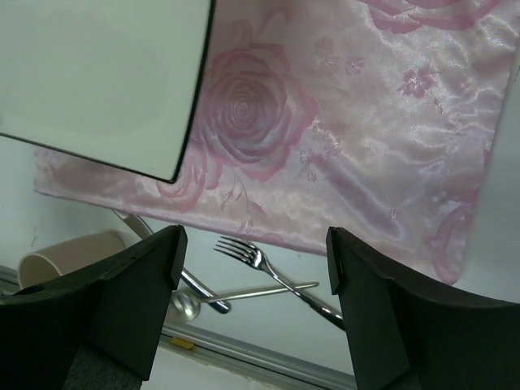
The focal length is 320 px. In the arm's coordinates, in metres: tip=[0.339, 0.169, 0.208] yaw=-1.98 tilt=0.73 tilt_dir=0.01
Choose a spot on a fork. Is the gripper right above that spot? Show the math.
Fork: at (246, 252)
Going straight down, the gripper lands at: (327, 174)
Offset right in the picture ≈ -0.091 m
Offset up in the picture ≈ -0.098 m
Picture right, in the arm's axes = (cos(yaw), sin(yaw)) = (cos(-1.98), sin(-1.98)) = (-0.398, -0.917)
Picture up, in the arm's axes = (-sin(yaw), cos(yaw)) = (0.917, -0.398)
Move = offset right * picture right + offset up * picture up = -0.091 * (-0.398, -0.917) + (-0.098) * (0.917, -0.398) = (-0.054, 0.122) m
Target = tip + move = (0.339, 0.169) + (-0.054, 0.122) = (0.285, 0.291) m
Length of the move = sqrt((-0.054)^2 + 0.122^2) = 0.133 m
Lined up (within 0.02 m)? 0.133 >= 0.02, so no
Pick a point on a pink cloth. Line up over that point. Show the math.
Pink cloth: at (347, 114)
Going straight down, the gripper lands at: (327, 174)
Offset right in the picture ≈ 0.018 m
Offset up in the picture ≈ 0.059 m
Picture right, in the arm's axes = (cos(yaw), sin(yaw)) = (cos(-1.98), sin(-1.98)) = (-0.398, -0.917)
Picture up, in the arm's axes = (-sin(yaw), cos(yaw)) = (0.917, -0.398)
Move = offset right * picture right + offset up * picture up = 0.018 * (-0.398, -0.917) + 0.059 * (0.917, -0.398) = (0.047, -0.040) m
Target = tip + move = (0.339, 0.169) + (0.047, -0.040) = (0.386, 0.129) m
Length of the move = sqrt(0.047^2 + (-0.040)^2) = 0.062 m
Lined up before the move (within 0.02 m)? 0.062 >= 0.02, so no
